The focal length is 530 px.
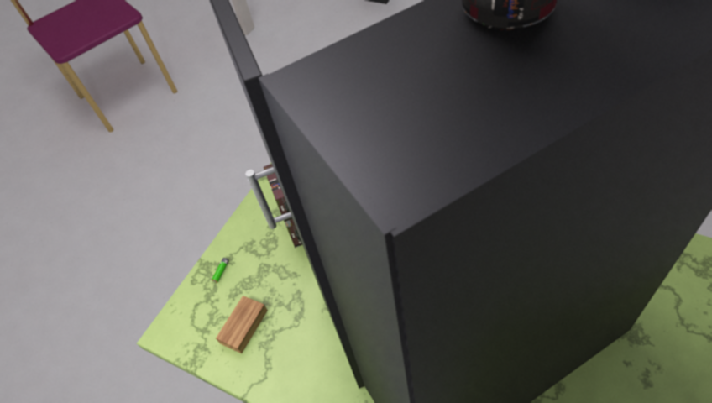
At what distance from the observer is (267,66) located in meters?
2.864

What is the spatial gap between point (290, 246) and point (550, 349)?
1.846 feet

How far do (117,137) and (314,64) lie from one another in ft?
8.509

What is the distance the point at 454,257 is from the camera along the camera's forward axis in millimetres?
329

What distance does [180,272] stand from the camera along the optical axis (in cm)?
213.3

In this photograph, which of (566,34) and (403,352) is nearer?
(566,34)

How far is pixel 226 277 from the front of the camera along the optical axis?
1.042 meters

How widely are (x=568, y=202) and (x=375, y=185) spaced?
0.155 meters

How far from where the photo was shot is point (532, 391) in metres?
0.780

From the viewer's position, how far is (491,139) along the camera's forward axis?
0.304 meters

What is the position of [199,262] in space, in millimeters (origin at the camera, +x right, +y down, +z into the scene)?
(-315, 122, 1072)

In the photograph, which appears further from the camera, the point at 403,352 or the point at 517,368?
the point at 517,368

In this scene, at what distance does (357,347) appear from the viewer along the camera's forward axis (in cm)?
67.0

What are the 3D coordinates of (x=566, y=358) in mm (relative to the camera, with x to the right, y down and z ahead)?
(295, 221, 749)

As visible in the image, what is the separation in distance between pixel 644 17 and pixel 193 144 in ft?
7.962

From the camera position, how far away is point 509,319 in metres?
0.477

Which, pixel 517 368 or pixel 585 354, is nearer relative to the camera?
pixel 517 368
